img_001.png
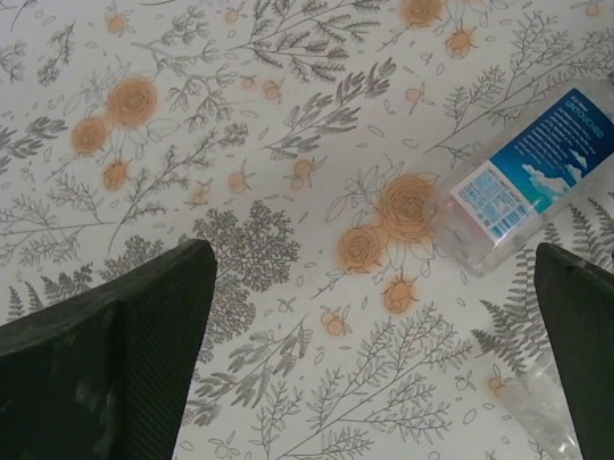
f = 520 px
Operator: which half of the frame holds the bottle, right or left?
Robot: right
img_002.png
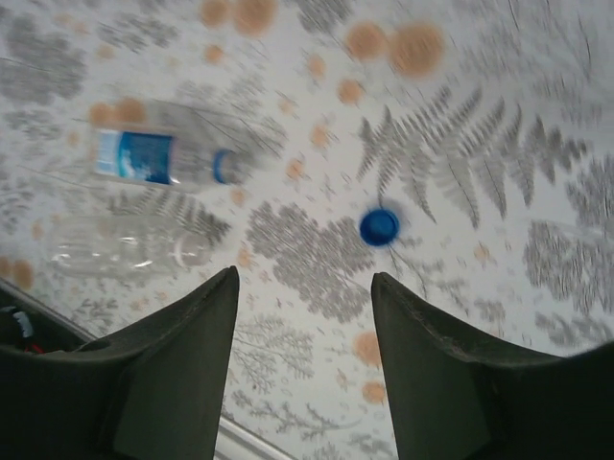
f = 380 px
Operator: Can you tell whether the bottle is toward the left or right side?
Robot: left
